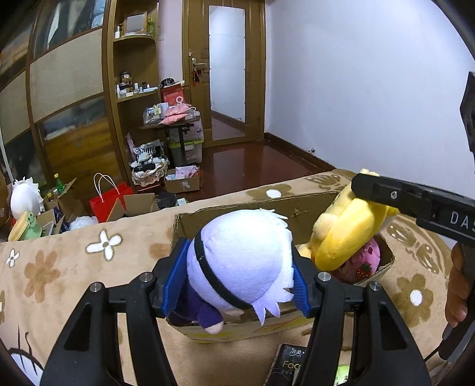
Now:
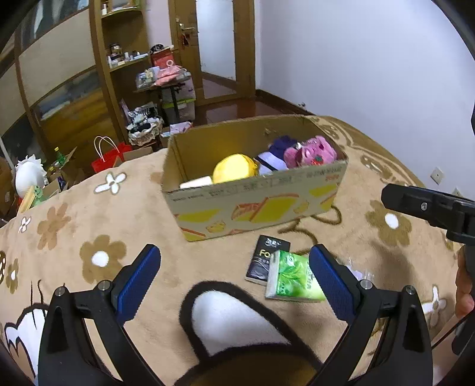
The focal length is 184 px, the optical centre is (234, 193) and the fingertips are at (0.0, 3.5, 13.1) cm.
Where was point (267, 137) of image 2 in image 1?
[295, 218]
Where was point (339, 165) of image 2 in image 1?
[385, 271]
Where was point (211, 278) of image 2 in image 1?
[224, 383]
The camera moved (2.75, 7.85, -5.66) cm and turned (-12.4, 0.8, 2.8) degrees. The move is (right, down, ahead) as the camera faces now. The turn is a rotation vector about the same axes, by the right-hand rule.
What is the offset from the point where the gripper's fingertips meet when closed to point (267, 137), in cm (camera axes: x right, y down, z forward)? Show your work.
In image 1: (295, 218)
Lens distortion: too large to triangulate
Depth: about 31.9 cm
Right of the camera: about 5.8 cm
Down from the camera: about -10.3 cm
From the fingertips = (right, down, depth) - fingertips = (5.8, -10.3, 31.9) - (0.0, 3.5, 13.1) = (5.8, -13.8, 18.8) cm
Between the fingers? no
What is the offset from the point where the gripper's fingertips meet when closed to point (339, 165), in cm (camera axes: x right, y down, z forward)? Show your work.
In image 1: (385, 271)
Lens distortion: too large to triangulate
Depth: about 20.5 cm
Right of the camera: about 13.3 cm
Down from the camera: about -3.6 cm
From the fingertips = (right, down, depth) - fingertips = (13.3, -3.6, 20.5) - (0.0, 3.5, 13.1) = (13.3, -7.1, 7.4) cm
Between the fingers? no
